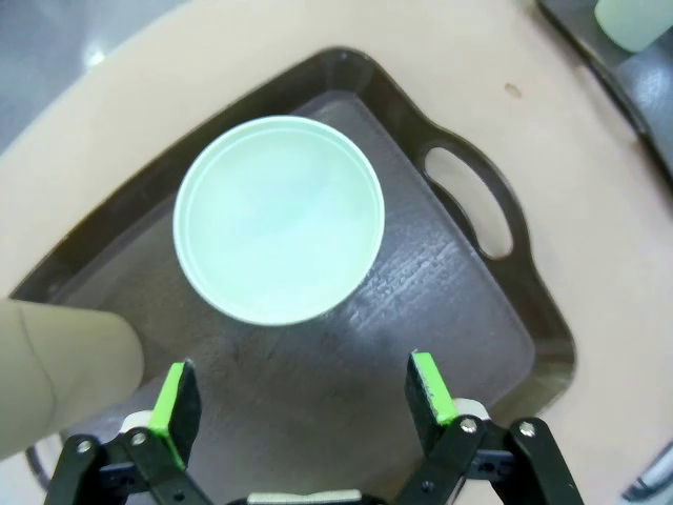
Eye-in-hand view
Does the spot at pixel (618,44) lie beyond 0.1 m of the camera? Yes.
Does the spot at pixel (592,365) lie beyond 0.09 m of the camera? Yes.
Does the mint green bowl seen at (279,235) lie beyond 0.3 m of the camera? No.
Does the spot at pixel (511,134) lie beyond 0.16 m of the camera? Yes.
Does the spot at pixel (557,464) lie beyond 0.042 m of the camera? Yes.
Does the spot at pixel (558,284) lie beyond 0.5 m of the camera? No.
